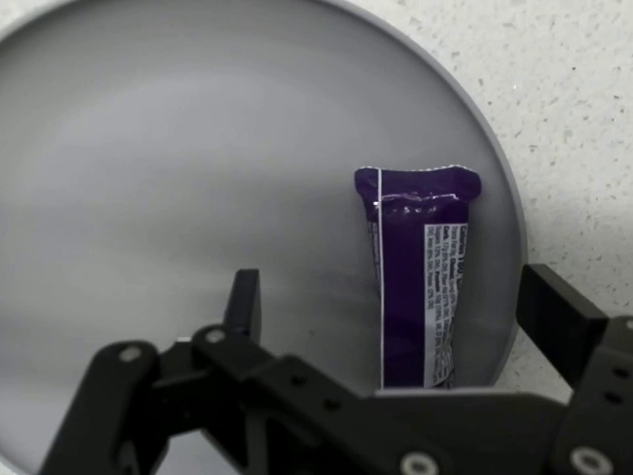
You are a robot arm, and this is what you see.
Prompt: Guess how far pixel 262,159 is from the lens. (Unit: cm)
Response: 19.7

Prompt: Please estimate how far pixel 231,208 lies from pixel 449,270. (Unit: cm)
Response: 9.3

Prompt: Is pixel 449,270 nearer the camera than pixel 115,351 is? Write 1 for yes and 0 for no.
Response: 0

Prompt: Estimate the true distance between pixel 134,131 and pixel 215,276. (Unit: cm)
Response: 7.0

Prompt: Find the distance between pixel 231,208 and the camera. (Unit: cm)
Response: 20.3

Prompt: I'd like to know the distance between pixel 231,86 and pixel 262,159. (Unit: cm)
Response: 3.1

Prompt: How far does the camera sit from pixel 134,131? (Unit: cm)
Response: 18.8

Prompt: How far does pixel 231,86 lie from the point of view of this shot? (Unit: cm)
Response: 18.5

